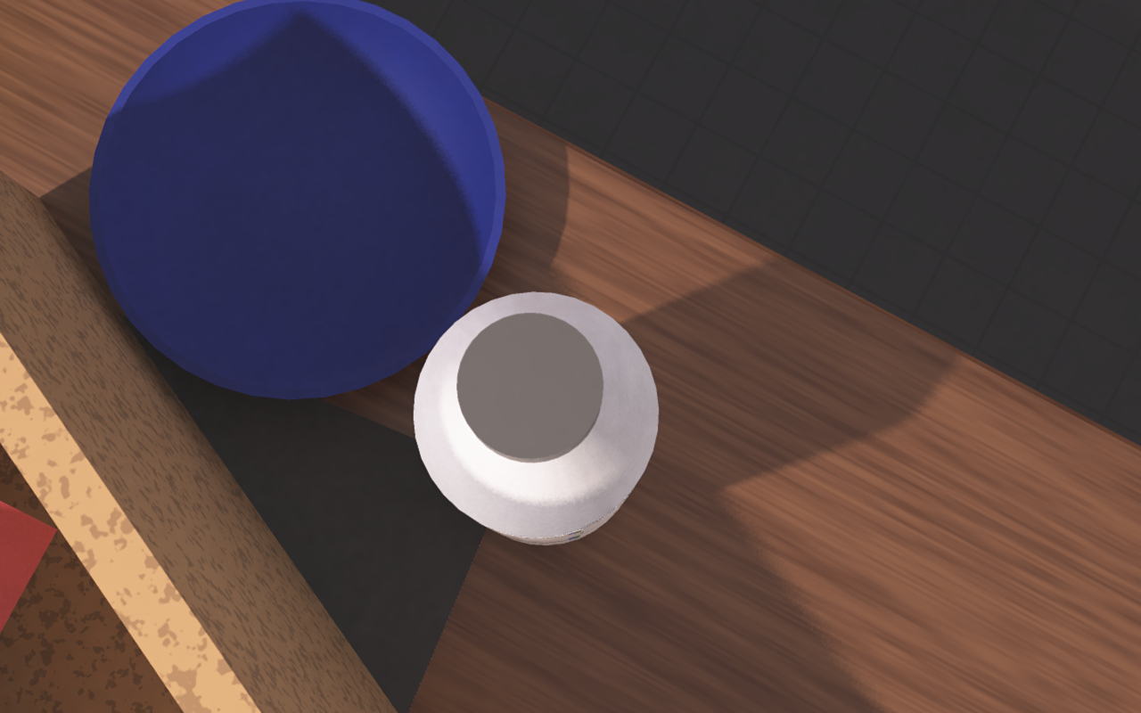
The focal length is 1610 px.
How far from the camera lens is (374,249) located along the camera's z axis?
1.697 feet

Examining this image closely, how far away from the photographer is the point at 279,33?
1.680ft

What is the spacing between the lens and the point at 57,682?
0.500 meters

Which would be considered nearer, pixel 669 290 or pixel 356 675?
pixel 356 675

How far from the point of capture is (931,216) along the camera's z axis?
1.266 metres

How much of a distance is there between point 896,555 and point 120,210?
0.267 meters

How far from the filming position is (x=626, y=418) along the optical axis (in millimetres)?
365

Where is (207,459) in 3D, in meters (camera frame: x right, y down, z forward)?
(-0.110, 0.031, 0.487)

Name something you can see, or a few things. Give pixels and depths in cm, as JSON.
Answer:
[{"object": "bowl", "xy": [297, 196], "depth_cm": 52.0}]

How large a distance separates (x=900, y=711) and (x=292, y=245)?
24.3cm

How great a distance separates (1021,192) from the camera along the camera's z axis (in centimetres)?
126.9

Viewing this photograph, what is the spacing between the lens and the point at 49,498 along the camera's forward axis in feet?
1.119

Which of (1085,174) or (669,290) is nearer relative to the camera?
(669,290)

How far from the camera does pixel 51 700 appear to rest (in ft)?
1.638

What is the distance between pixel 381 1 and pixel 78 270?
0.831 metres

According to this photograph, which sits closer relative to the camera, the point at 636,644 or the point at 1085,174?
the point at 636,644

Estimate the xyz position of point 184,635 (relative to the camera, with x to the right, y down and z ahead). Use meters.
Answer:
(-0.081, 0.058, 0.337)

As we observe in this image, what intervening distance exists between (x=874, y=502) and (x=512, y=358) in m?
0.218
